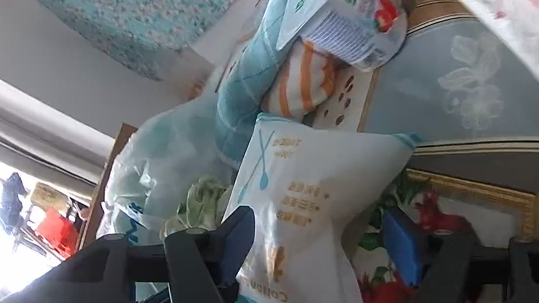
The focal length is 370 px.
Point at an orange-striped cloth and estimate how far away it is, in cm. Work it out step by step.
Pixel: (301, 86)
Edge pixels: (279, 73), (326, 99)
Span in pixels = √((326 - 279)² + (99 - 73)²) = 54 px
Actual span ≈ 4.1 cm
Distance from the camera = focal length · actual span / span in pixels = 370 · 4.1 / 54 = 28.1 cm
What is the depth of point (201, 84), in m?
2.061
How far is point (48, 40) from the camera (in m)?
1.609
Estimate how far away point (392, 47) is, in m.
0.220
